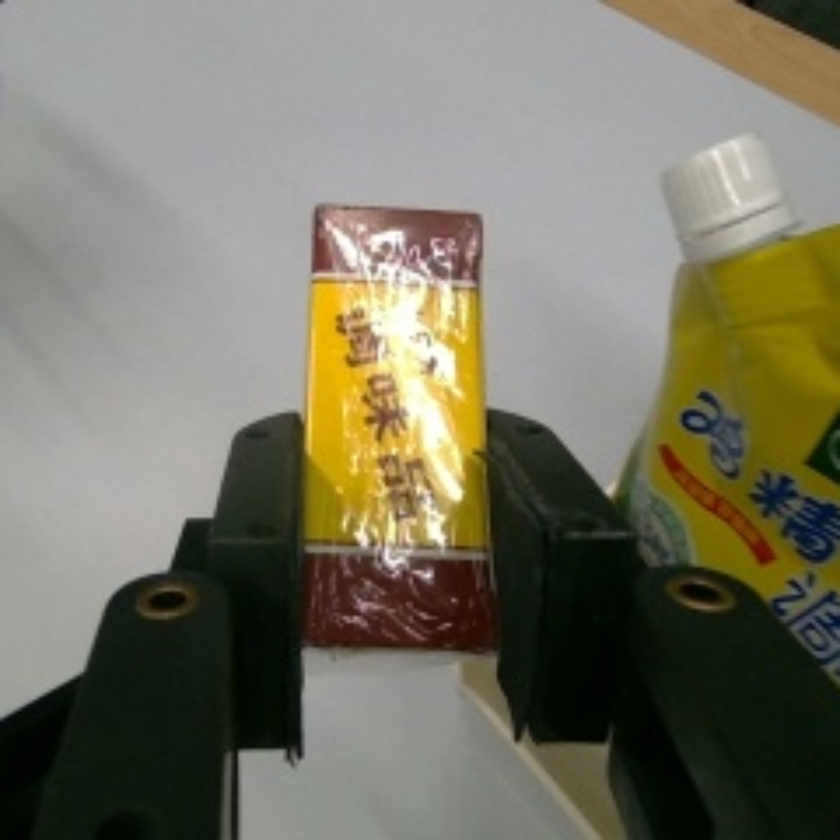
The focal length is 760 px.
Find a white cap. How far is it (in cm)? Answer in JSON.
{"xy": [722, 187], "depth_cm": 14.4}
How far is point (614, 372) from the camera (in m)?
0.349
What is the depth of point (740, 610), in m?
0.067
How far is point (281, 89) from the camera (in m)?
0.464
